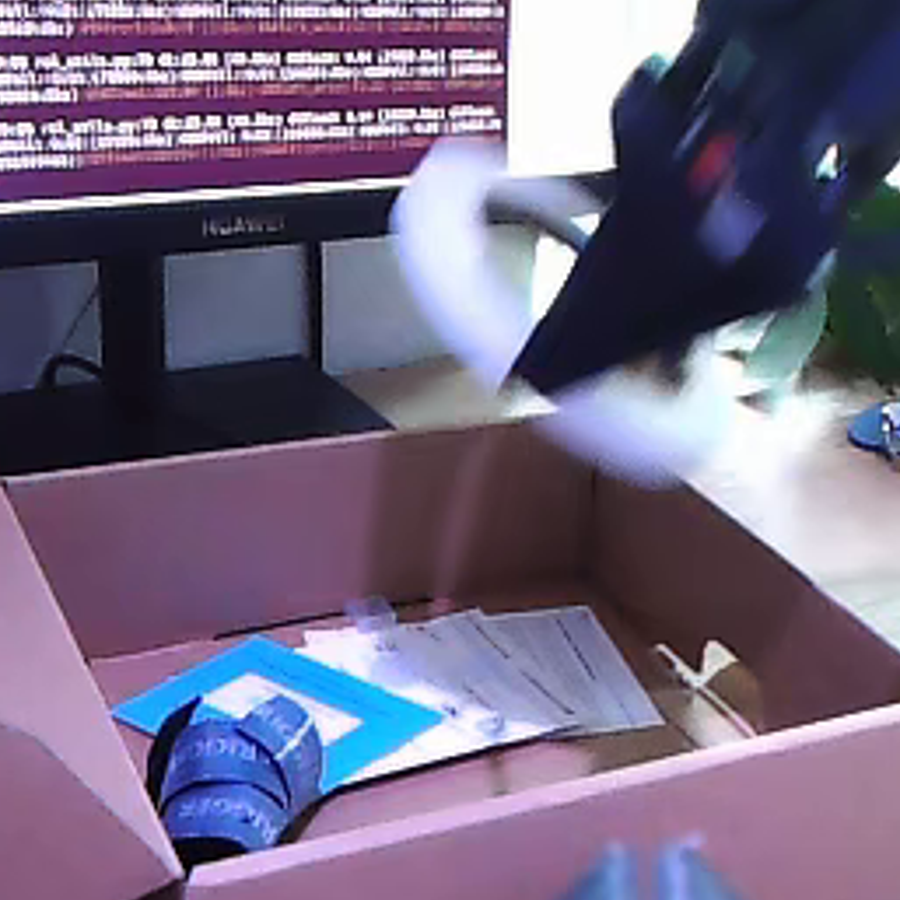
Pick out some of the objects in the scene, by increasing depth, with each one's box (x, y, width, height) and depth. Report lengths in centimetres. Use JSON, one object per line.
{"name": "dark blue ribbon roll", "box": [147, 697, 175, 171], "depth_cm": 40.0}
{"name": "blue paper card", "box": [112, 637, 333, 154], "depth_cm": 48.2}

